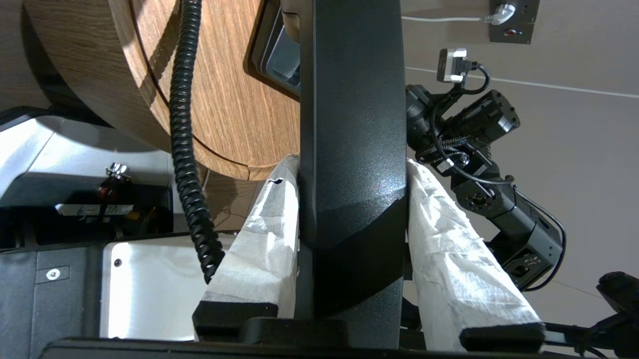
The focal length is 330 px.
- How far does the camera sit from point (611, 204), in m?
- That's 0.766 m.
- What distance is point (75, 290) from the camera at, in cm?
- About 36.9 cm from the camera.
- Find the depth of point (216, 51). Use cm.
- 30.9 cm or so.
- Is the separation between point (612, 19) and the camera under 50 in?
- yes
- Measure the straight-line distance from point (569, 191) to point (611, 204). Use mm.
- roughly 84 mm
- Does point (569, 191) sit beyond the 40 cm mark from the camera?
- yes
